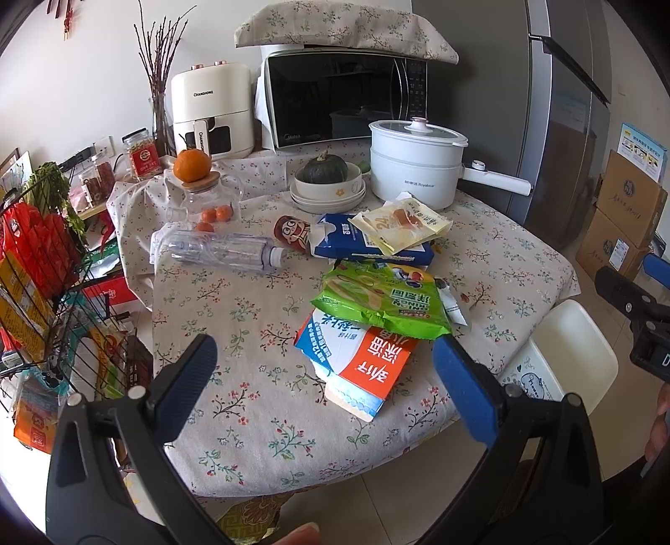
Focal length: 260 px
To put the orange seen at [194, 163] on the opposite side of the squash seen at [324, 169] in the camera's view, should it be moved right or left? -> right
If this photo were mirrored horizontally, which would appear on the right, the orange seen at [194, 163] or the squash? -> the orange
